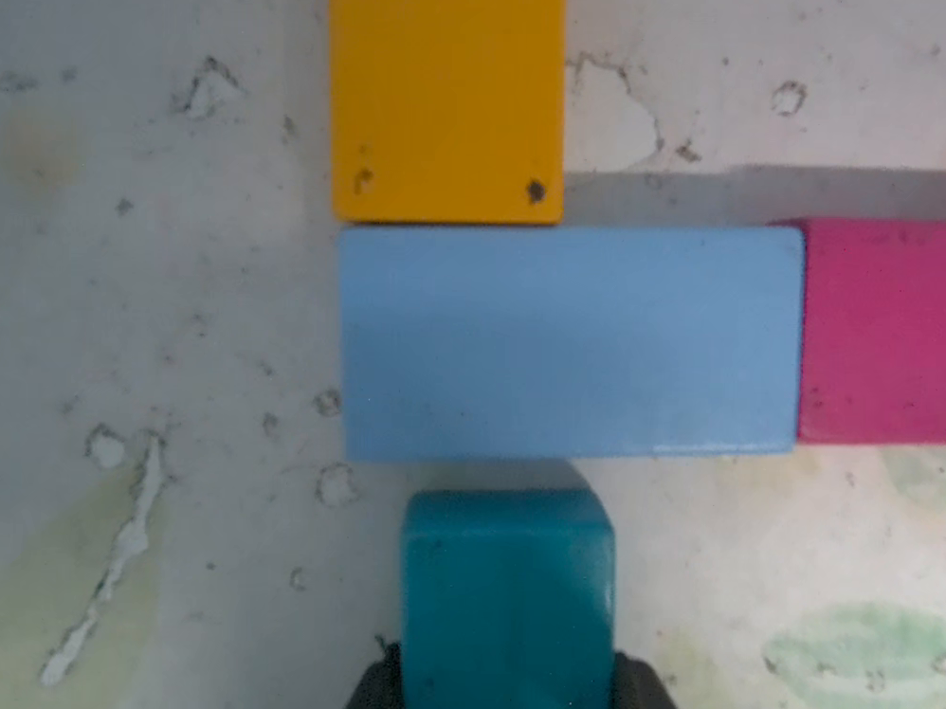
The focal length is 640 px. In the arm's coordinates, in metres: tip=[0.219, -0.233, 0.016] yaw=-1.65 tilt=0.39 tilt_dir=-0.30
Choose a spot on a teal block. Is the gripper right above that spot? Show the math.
Teal block: pixel (507, 646)
Going straight down, the gripper lands at: (512, 655)
Offset right in the picture: about -0.002 m
Offset up in the picture: about 0.010 m
Picture right, in the arm's axes = (cos(yaw), sin(yaw)) = (cos(-1.65), sin(-1.65)) = (-0.079, -0.997)
Picture up, in the arm's axes = (-sin(yaw), cos(yaw)) = (0.997, -0.079)
Move = offset right * picture right + offset up * picture up = -0.002 * (-0.079, -0.997) + 0.010 * (0.997, -0.079) = (0.010, 0.001) m
Goal = tip + move = (0.219, -0.233) + (0.010, 0.001) = (0.229, -0.232) m
Length of the move = sqrt(0.010^2 + 0.001^2) = 0.010 m
Lined up (within 0.02 m)? 0.010 < 0.02, so yes
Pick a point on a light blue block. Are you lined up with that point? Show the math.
Light blue block: pixel (571, 344)
Going straight down, the gripper lands at: (512, 655)
Offset right in the picture: about 0.005 m
Offset up in the picture: about 0.046 m
Picture right, in the arm's axes = (cos(yaw), sin(yaw)) = (cos(-1.65), sin(-1.65)) = (-0.079, -0.997)
Picture up, in the arm's axes = (-sin(yaw), cos(yaw)) = (0.997, -0.079)
Move = offset right * picture right + offset up * picture up = 0.005 * (-0.079, -0.997) + 0.046 * (0.997, -0.079) = (0.045, -0.009) m
Goal = tip + move = (0.219, -0.233) + (0.045, -0.009) = (0.264, -0.242) m
Length of the move = sqrt(0.045^2 + (-0.009)^2) = 0.046 m
Lined up (within 0.02 m)? 0.046 >= 0.02, so no
